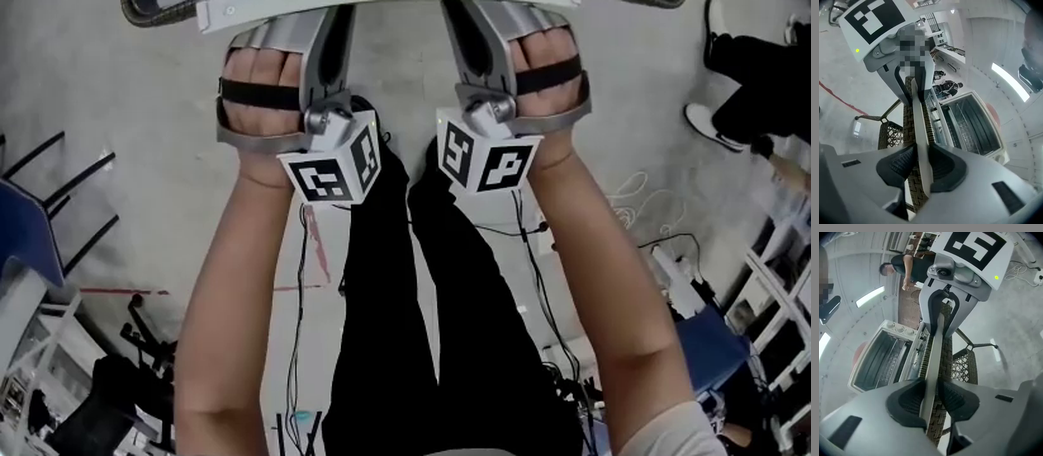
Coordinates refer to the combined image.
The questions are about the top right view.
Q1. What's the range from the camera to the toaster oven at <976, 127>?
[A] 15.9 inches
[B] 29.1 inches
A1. A

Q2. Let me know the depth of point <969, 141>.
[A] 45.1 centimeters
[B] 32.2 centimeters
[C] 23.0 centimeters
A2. A

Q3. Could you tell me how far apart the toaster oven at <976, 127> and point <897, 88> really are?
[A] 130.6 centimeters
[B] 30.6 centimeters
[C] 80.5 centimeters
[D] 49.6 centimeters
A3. D

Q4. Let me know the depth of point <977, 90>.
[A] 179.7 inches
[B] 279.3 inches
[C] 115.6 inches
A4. C

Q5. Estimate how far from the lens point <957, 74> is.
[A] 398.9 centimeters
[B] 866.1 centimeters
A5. A

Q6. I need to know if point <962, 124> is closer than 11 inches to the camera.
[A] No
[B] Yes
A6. A

